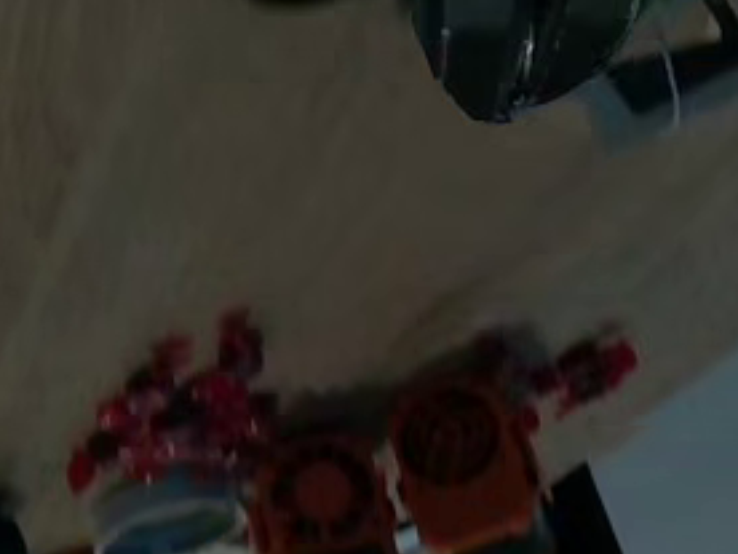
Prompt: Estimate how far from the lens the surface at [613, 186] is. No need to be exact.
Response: 40 cm

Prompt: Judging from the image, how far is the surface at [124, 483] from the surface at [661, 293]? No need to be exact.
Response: 27 cm

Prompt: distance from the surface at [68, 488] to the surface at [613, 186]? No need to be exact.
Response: 29 cm

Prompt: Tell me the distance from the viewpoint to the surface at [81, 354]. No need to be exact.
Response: 40 cm

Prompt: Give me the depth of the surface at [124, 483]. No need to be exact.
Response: 50 cm

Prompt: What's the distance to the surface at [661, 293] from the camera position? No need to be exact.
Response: 50 cm

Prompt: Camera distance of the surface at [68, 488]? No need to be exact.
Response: 50 cm

